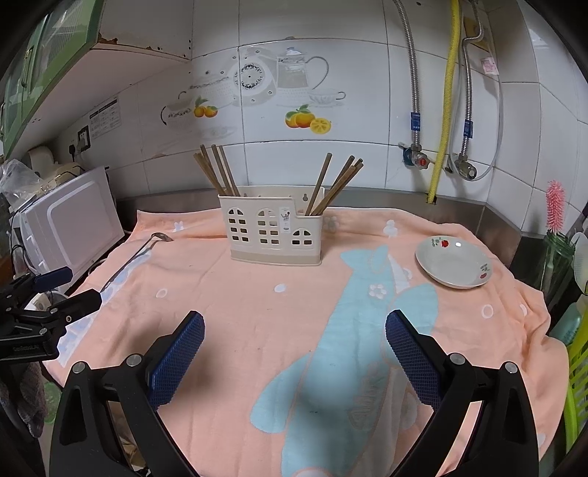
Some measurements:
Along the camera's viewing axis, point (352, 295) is 0.373 m out.
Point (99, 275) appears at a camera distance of 0.414 m.
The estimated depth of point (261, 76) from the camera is 0.387 m.
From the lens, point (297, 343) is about 0.297 m away.
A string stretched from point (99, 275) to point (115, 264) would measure 0.060 m.
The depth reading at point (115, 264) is 0.438 m.
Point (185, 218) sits 0.568 m from the camera.
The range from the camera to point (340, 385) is 0.237 m.
